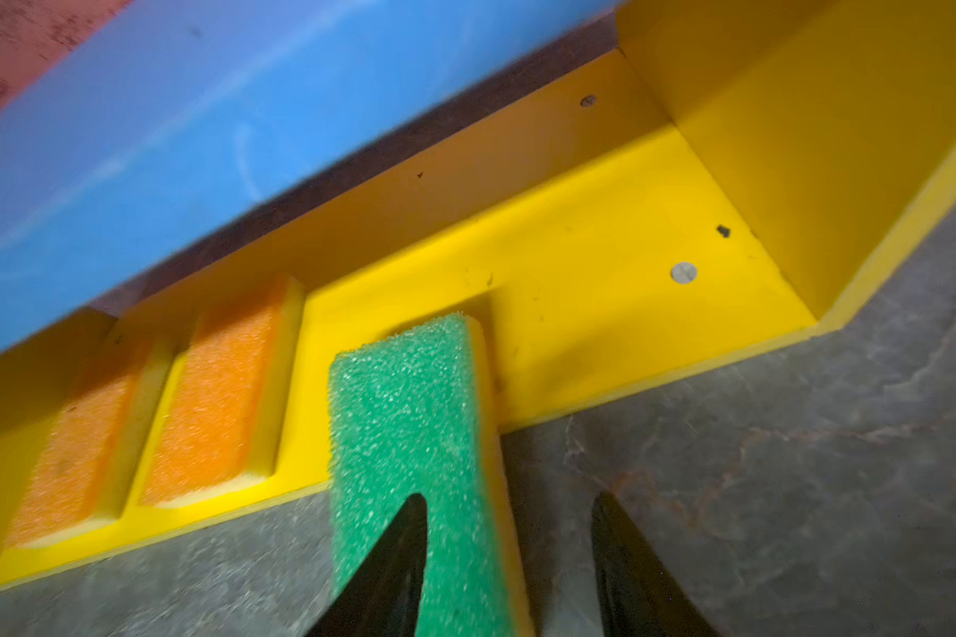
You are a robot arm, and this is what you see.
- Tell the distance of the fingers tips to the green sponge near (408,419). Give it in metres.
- 0.061 m
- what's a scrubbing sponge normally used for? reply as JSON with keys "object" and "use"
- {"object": "scrubbing sponge", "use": "cleaning dishes and surfaces"}
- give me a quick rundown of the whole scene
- A yellow box-like holder with visible screws sits on a dark grey, marble-patterned surface, with a blue panel across the top of the view. Two orange-topped sponges lie inside at the left, and a green-topped sponge sticks out over the holder's front edge. Two dark gripper fingers are visible at the bottom, near the green one.
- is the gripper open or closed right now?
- Open, fingers apart
